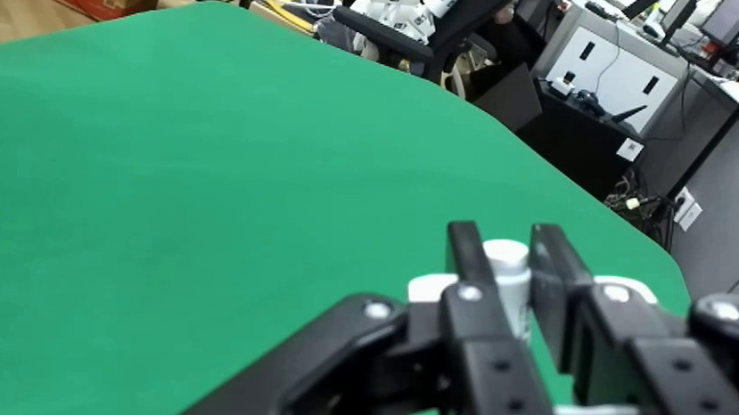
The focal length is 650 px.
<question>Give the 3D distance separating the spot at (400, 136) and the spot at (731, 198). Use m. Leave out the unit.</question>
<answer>2.188</answer>
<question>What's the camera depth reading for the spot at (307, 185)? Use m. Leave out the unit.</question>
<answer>0.555</answer>
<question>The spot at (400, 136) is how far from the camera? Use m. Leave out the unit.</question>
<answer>0.733</answer>
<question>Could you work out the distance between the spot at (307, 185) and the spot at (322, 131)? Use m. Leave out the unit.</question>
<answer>0.119</answer>
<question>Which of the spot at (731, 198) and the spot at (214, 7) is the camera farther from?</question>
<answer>spot at (731, 198)</answer>
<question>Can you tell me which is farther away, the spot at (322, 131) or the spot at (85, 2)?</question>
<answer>spot at (85, 2)</answer>
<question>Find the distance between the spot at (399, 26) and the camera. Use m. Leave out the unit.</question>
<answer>1.737</answer>
